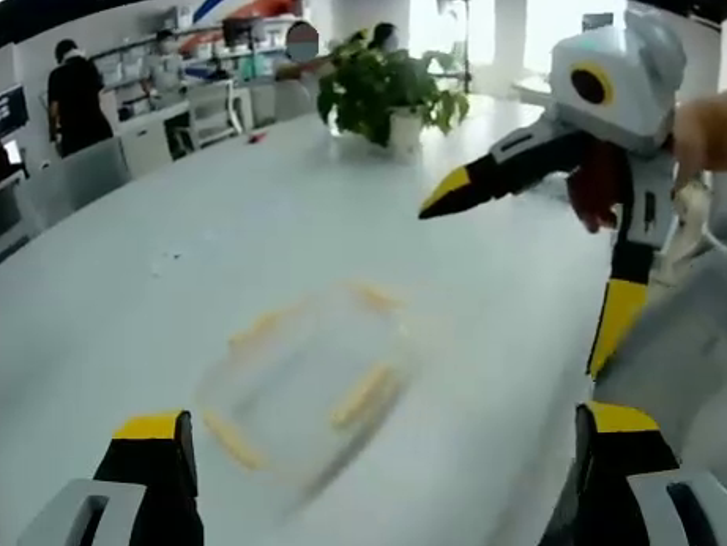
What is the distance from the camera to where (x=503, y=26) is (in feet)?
12.819

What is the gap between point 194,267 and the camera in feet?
1.528

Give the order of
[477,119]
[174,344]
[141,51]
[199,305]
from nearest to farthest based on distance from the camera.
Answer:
1. [174,344]
2. [199,305]
3. [477,119]
4. [141,51]

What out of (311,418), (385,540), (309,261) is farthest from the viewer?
(309,261)

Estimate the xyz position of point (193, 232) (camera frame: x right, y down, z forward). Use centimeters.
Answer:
(-30.9, -6.9, 54.8)

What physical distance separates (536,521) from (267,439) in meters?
0.236

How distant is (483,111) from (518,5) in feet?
14.754

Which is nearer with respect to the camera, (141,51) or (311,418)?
(311,418)

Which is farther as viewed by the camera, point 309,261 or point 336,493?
point 309,261

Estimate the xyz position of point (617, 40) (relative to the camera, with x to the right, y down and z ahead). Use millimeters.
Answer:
(126, -117, 100)

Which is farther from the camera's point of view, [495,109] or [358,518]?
[495,109]

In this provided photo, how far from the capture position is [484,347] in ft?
1.083

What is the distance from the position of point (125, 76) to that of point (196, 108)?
2361 millimetres

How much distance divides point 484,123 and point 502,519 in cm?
124.2

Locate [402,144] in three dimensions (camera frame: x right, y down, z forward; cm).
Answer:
(9.0, -30.0, 74.0)

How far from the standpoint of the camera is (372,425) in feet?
0.890

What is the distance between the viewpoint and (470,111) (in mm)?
1307

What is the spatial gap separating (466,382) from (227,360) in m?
0.244

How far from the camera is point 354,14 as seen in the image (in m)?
4.925

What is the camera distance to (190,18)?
3.416 meters

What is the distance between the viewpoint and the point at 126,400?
0.280 meters

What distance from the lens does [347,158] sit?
0.802 m

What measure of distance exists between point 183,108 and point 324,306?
9.482ft
